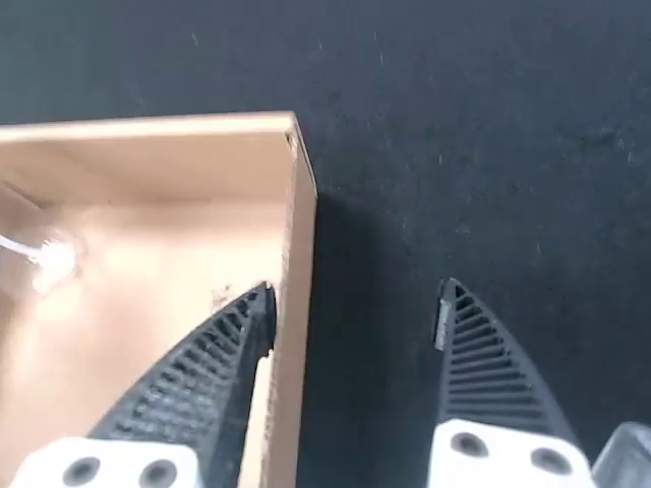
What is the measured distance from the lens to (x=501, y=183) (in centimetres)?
19.1

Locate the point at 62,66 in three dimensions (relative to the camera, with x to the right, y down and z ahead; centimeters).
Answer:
(-15.4, -10.3, 27.7)

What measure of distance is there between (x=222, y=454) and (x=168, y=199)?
0.507 feet

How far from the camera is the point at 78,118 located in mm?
255

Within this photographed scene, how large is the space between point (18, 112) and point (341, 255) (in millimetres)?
215

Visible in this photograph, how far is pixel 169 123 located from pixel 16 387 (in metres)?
0.13

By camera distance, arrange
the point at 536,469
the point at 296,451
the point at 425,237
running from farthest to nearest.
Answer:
the point at 425,237, the point at 296,451, the point at 536,469

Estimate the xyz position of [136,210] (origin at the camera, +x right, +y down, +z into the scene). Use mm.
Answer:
(-88, -13, 222)

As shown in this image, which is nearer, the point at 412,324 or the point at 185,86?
the point at 412,324

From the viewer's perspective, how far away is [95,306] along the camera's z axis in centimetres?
20.5

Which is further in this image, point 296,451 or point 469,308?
point 296,451

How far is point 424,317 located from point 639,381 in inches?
2.85

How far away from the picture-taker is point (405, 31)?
9.27 inches

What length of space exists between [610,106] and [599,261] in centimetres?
7.2

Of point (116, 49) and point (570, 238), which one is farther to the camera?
point (116, 49)

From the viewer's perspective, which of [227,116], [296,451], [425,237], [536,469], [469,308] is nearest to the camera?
[536,469]

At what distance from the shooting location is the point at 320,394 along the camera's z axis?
0.560ft

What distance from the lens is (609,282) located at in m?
0.17

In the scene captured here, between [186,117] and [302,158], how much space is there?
9.4cm

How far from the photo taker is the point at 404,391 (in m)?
0.17

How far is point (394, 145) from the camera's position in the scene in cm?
20.9

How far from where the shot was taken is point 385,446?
0.16m

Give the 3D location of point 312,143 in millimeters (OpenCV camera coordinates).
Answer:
(-3, -45, 218)
